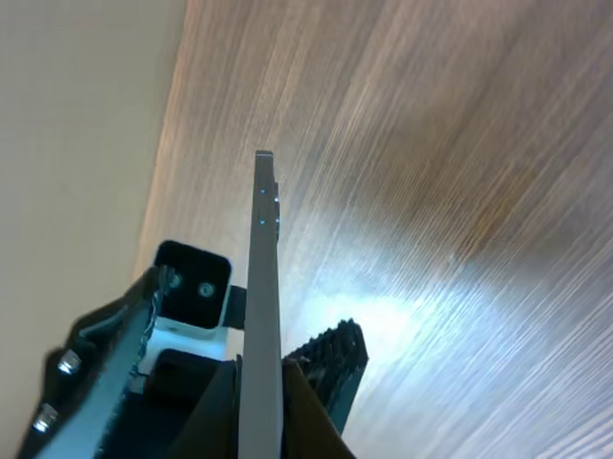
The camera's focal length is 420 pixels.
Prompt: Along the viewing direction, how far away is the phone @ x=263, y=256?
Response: Looks like 110 mm.

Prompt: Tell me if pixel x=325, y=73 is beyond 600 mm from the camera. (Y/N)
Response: N.

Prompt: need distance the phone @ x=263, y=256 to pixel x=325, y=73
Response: Roughly 301 mm.

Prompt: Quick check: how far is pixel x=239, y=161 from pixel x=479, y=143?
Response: 245 mm or so.

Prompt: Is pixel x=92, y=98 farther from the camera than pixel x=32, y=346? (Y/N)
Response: N.

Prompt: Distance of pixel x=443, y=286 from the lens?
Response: That's 349 mm.

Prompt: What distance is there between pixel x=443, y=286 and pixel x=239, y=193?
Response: Close to 237 mm.

